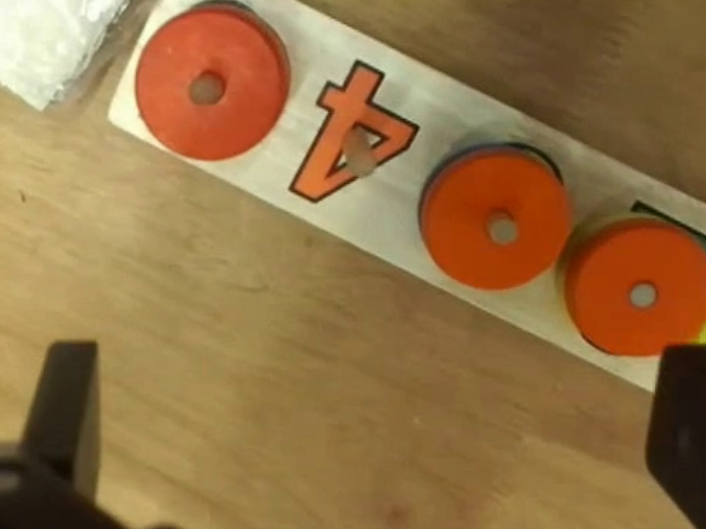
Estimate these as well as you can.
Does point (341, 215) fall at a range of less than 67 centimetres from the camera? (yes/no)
yes
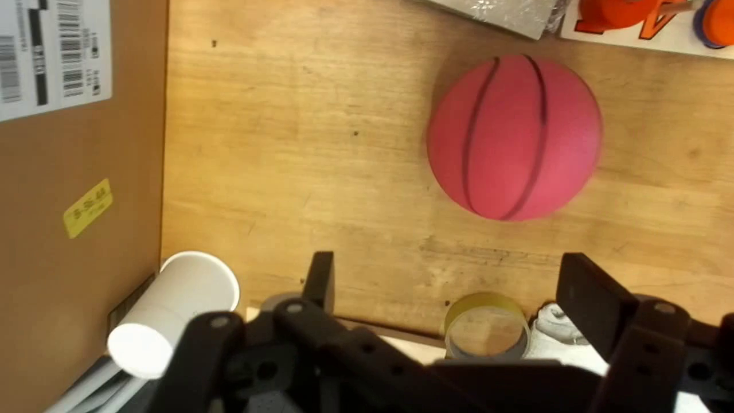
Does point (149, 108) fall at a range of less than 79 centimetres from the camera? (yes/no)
yes
